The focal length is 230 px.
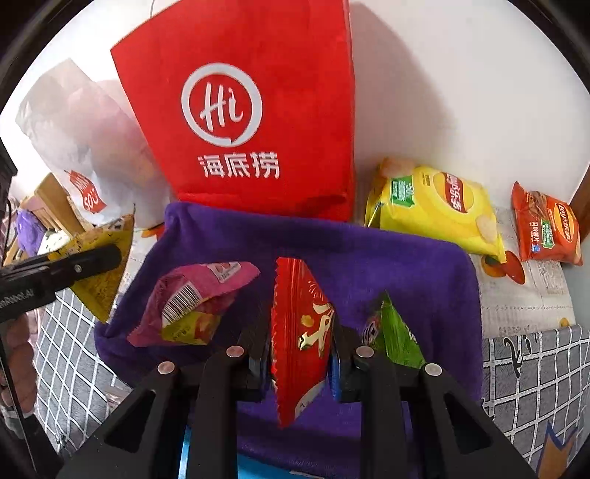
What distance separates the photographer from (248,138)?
0.181m

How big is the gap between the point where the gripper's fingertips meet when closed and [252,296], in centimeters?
9.4

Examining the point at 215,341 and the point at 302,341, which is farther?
the point at 215,341

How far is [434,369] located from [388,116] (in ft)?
0.878

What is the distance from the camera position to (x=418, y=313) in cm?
17.7

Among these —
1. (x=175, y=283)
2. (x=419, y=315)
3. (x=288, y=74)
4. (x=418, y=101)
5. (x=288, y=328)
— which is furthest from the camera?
(x=418, y=101)

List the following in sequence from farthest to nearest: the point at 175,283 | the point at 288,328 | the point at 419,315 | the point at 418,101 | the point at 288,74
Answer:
1. the point at 418,101
2. the point at 419,315
3. the point at 175,283
4. the point at 288,74
5. the point at 288,328

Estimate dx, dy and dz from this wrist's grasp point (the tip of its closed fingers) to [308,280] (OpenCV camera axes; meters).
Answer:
(0.002, -0.025, -0.043)

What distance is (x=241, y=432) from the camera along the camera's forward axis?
4.83 inches

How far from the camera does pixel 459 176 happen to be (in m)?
0.255

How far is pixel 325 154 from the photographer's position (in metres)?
0.176

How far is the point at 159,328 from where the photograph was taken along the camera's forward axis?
140mm

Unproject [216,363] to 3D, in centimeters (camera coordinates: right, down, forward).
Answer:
(-2.9, 4.0, 7.0)

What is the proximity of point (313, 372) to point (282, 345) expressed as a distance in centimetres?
1.8

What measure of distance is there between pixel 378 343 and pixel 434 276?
0.100 metres

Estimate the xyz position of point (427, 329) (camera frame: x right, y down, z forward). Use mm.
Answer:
(110, 68, 166)

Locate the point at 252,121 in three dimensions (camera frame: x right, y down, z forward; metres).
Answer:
(-0.039, -0.108, 0.166)

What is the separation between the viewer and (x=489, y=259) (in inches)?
8.23

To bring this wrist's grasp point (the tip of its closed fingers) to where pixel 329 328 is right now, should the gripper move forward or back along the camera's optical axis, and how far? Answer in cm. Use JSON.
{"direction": "back", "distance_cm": 4.1}

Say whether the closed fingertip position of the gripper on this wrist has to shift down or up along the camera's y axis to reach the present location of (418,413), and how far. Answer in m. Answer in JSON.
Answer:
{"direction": "down", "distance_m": 0.018}

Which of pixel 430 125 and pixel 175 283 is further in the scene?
pixel 430 125

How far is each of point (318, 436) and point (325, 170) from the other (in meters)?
0.218

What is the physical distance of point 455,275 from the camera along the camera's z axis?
17.4 cm

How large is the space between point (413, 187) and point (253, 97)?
0.609 ft

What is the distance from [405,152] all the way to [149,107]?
309 millimetres

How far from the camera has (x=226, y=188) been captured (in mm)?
238

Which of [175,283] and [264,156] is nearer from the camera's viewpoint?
[175,283]
